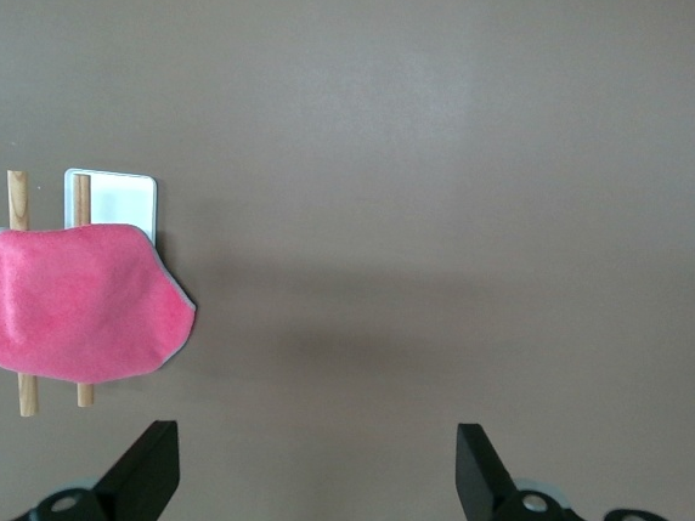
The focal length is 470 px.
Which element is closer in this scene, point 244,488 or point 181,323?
point 181,323

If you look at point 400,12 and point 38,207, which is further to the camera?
point 38,207

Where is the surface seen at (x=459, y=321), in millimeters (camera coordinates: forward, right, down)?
(550, 131, 71)

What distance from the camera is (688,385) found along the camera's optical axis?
0.549 metres

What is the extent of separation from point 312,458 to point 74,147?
0.471 meters

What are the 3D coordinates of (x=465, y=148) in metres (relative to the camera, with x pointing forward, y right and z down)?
(0.514, 0.130, -0.123)

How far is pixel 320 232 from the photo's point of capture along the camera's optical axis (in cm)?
54.1

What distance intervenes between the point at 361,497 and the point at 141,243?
41.1cm

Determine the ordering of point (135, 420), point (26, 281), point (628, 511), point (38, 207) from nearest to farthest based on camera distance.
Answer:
point (628, 511) → point (26, 281) → point (38, 207) → point (135, 420)

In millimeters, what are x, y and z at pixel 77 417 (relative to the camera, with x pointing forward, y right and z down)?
(607, -349, 202)

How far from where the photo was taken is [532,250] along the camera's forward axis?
1.739 ft

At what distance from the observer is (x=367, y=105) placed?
1.678ft

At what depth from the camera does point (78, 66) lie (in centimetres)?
52.2

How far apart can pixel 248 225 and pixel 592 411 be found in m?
0.465

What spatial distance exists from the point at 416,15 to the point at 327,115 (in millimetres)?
140

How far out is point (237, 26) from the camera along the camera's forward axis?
1.654 feet

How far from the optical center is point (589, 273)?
531 mm

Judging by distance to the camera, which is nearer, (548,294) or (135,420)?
(548,294)

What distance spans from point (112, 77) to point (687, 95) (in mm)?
624

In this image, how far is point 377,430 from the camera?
583mm

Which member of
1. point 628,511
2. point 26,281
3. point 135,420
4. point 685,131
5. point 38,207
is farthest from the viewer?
point 135,420

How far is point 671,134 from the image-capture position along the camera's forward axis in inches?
19.60

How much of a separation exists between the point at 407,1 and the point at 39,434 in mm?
694
